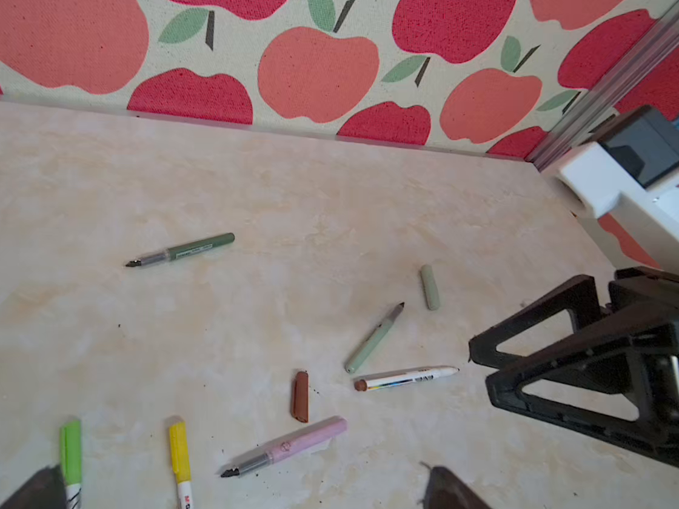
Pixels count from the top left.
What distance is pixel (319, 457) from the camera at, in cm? The camera is 35.5 cm from pixel (319, 457).
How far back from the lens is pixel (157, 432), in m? Around 0.299 m.
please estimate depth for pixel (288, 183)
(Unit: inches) It's roughly 21.4 in from the lens.
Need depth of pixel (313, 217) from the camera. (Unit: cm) Roughly 52.6 cm from the viewpoint.
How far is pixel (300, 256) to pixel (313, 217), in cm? Looks like 6.7 cm.
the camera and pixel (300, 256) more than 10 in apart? Yes
